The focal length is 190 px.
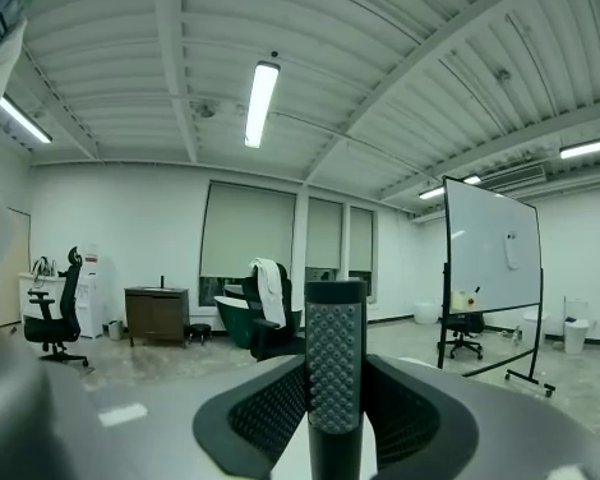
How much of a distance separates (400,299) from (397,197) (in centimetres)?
238.7

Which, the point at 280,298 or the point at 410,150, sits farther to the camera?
the point at 410,150

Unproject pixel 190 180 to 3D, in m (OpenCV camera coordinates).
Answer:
(-1.895, -1.038, 3.226)

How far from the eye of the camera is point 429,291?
12.780 ft

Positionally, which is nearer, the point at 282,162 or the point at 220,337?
the point at 220,337

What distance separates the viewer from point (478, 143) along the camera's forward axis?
1.860 m

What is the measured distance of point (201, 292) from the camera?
310.5cm

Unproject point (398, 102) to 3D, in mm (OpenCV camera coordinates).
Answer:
(988, -1524, 1721)

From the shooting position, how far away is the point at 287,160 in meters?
3.178

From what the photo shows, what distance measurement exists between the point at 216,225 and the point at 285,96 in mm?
2251

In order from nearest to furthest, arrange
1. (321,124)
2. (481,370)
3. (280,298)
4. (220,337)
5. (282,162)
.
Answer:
1. (481,370)
2. (280,298)
3. (321,124)
4. (220,337)
5. (282,162)

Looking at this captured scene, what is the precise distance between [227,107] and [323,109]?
1022 millimetres

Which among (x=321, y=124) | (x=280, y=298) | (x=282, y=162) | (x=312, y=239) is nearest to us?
(x=280, y=298)

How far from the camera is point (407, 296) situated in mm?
4058

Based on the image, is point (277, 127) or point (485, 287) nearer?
point (485, 287)

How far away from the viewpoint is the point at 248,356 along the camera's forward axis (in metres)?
2.192

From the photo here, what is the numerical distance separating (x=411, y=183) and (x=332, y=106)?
6.671 feet

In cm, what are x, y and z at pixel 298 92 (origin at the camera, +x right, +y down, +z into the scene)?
(-7.3, -155.3, 184.1)

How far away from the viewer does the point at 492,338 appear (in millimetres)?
1989

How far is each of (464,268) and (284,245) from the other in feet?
9.699

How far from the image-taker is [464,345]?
1781 mm

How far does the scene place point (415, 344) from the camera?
2.421 metres

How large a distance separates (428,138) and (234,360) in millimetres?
3755
